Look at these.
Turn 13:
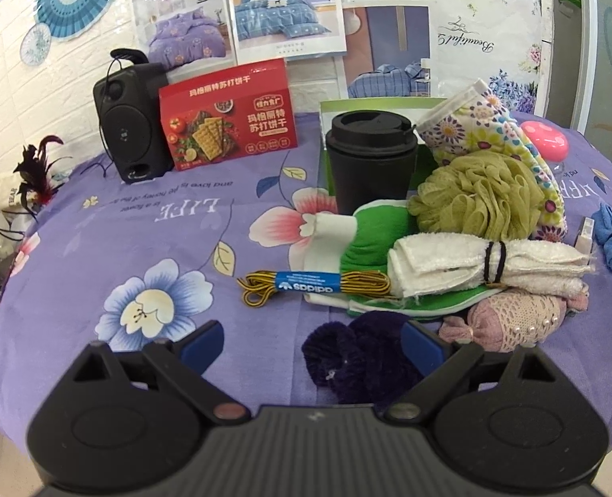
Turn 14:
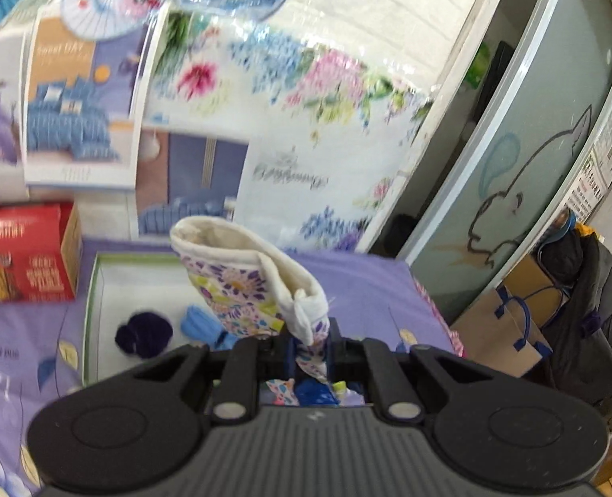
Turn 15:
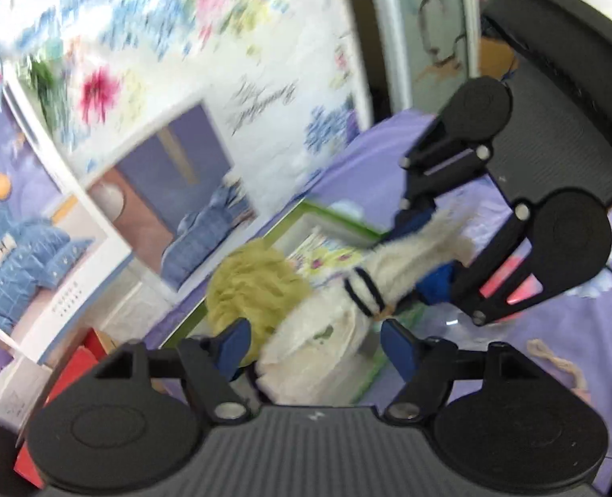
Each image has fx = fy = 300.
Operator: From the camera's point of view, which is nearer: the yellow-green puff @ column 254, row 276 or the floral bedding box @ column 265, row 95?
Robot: the yellow-green puff
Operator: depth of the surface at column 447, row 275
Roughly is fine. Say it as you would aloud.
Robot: fifteen centimetres
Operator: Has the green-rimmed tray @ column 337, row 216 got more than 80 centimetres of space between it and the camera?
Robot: no
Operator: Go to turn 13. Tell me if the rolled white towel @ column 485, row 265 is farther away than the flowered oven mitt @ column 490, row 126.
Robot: no
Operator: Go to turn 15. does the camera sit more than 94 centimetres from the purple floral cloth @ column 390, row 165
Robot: no
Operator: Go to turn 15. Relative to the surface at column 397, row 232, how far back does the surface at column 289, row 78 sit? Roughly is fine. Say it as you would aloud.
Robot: twenty-two centimetres
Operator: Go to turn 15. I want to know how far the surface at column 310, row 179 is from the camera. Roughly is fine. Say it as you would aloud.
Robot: fifty-two centimetres
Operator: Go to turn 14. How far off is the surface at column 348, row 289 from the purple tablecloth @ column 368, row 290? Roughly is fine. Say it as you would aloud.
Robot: five centimetres
